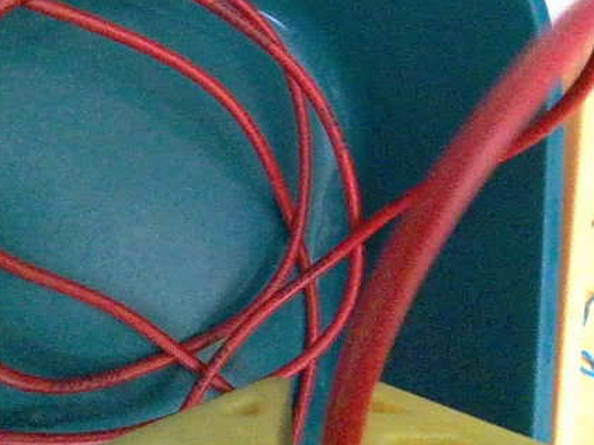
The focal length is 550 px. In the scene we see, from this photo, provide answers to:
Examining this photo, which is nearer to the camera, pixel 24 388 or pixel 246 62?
pixel 24 388

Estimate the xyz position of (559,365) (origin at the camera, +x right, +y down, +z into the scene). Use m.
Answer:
(0.053, 0.029, 0.112)

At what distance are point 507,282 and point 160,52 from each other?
88 mm

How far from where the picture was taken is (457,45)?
4.89 inches

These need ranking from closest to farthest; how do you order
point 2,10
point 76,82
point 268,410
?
1. point 268,410
2. point 2,10
3. point 76,82

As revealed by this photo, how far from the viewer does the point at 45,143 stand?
0.121m

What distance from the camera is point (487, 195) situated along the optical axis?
12.1 cm

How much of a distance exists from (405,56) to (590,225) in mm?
131

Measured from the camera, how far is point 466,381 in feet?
0.390

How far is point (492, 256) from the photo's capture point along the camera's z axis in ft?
0.387

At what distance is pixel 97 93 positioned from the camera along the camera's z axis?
0.127 meters

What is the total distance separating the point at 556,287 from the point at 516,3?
0.059m

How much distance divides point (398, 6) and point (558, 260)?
0.068 m

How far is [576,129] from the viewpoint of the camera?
4.67 inches

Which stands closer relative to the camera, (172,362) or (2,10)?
(2,10)

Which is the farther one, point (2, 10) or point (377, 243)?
point (377, 243)

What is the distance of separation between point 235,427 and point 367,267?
0.266ft

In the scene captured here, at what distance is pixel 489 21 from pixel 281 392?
87 mm

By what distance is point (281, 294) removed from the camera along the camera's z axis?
0.464 feet

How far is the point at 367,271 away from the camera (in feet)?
0.490

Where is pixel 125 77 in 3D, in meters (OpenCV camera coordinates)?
(-0.041, -0.034, 0.130)

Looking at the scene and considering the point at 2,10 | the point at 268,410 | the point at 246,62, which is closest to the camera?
the point at 268,410

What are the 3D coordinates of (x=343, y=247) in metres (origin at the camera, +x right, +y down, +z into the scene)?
(0.012, 0.006, 0.143)
